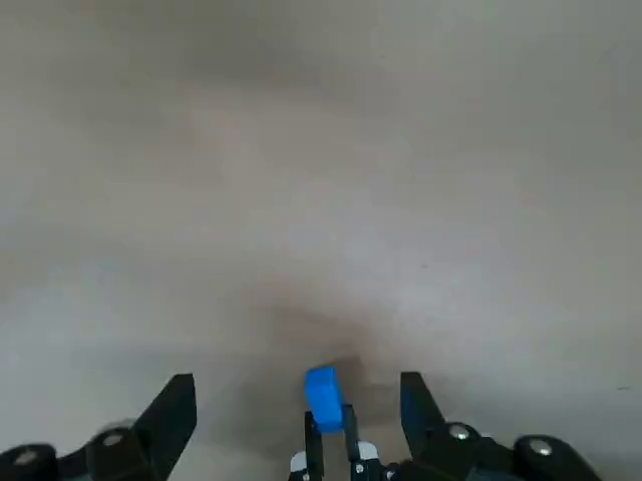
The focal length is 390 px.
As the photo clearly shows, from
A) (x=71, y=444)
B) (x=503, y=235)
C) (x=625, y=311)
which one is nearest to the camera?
(x=503, y=235)

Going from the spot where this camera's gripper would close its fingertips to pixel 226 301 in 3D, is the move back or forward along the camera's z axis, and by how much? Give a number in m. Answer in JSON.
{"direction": "forward", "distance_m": 0.099}

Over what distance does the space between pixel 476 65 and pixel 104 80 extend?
8.02 inches

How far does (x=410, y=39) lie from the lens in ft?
0.68

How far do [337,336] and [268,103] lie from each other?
0.15 metres

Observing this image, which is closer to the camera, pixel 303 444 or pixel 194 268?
pixel 194 268

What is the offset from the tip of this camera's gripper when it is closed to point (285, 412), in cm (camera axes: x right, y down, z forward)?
(-1.9, 7.1, 12.9)

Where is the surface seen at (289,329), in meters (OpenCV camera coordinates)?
(-0.022, 0.059, 0.262)

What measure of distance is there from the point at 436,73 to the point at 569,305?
0.18 metres

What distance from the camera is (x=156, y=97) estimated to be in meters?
0.21

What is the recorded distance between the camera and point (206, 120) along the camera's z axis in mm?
218

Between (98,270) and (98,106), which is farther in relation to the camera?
(98,270)

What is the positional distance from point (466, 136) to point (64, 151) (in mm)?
232

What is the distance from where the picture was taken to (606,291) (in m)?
0.26

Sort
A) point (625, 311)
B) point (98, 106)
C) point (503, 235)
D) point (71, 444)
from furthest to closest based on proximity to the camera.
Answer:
point (71, 444) > point (625, 311) > point (503, 235) > point (98, 106)

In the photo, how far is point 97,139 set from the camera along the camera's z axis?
0.721 ft

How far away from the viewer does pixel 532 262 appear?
0.824 ft

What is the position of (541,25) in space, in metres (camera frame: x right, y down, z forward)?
(0.117, -0.116, 0.206)

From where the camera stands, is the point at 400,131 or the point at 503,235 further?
the point at 503,235

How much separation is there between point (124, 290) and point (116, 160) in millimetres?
83

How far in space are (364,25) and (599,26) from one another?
0.414 ft

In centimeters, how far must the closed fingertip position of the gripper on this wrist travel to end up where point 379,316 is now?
11.5

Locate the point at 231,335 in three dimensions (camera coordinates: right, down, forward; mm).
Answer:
(-62, 63, 263)

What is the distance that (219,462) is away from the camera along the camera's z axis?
29.9 cm

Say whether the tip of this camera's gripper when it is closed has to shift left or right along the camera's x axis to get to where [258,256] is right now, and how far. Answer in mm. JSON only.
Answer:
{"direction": "left", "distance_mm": 32}

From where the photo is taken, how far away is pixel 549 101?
0.22 m

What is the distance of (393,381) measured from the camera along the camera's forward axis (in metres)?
0.28
